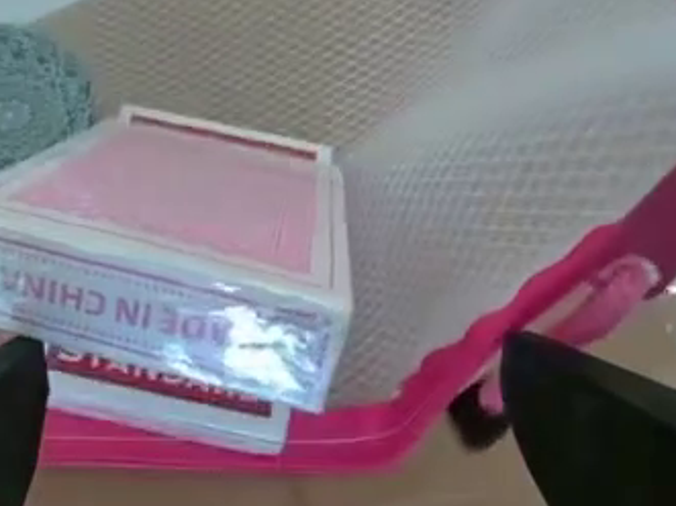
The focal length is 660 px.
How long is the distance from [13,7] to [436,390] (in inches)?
8.46

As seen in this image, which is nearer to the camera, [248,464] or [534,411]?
[534,411]

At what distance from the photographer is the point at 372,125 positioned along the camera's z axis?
0.806ft

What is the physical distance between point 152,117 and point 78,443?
11.4cm

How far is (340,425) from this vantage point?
189 millimetres

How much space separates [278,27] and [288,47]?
0.012 metres

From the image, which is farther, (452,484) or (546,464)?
(452,484)

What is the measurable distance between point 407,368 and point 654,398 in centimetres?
11.3

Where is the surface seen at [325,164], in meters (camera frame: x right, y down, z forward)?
(-0.005, -0.030, 0.228)

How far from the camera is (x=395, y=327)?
0.683ft

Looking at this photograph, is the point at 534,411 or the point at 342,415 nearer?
the point at 534,411

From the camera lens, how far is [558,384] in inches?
3.94

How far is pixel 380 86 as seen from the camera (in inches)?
10.12

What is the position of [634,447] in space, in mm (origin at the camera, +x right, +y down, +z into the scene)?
(35, 24, 87)

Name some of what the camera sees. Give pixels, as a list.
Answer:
- card deck [154,276]

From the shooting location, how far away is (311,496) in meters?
0.180

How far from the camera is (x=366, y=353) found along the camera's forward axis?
20.3 centimetres

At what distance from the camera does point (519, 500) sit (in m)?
0.194
